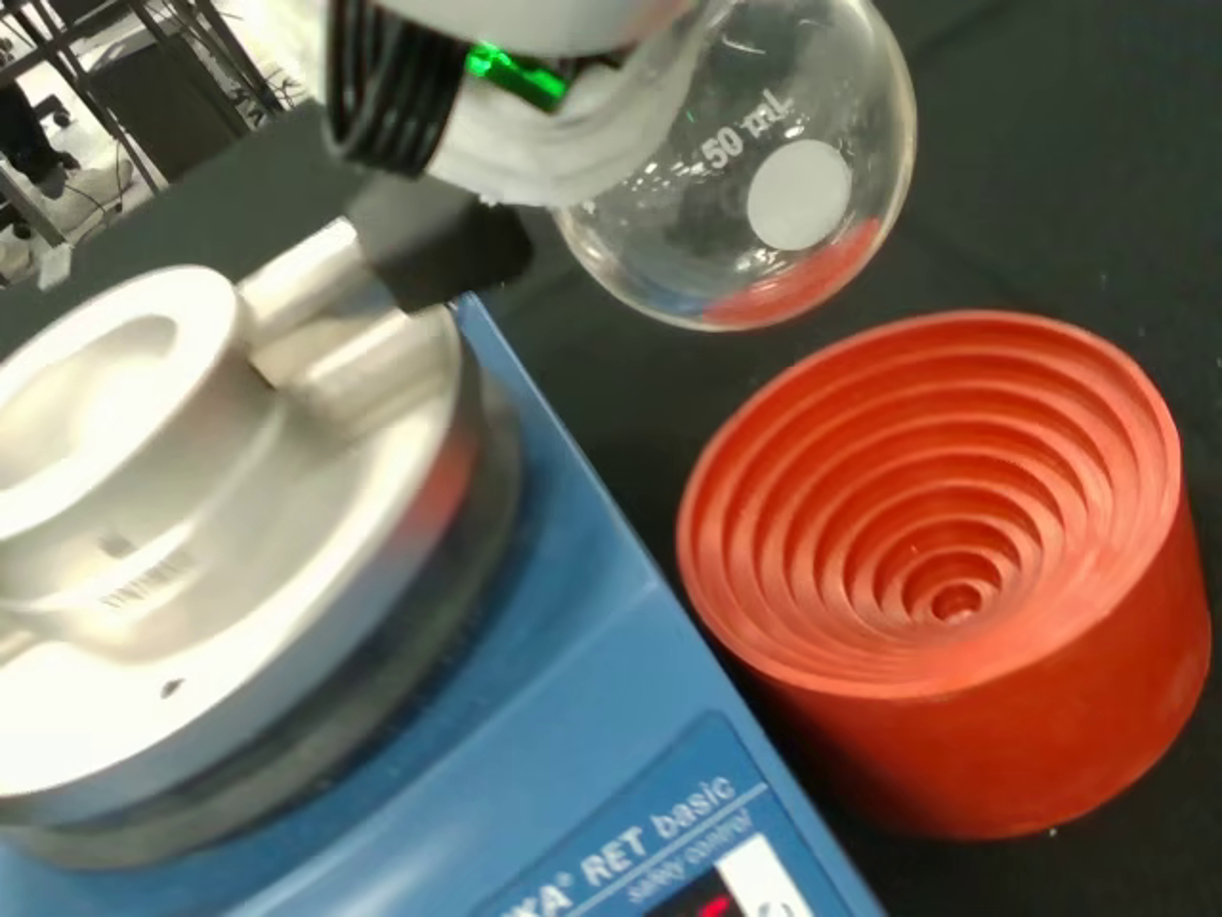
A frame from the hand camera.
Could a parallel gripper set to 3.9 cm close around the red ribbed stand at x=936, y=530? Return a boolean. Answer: False
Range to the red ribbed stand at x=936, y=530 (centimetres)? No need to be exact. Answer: 26
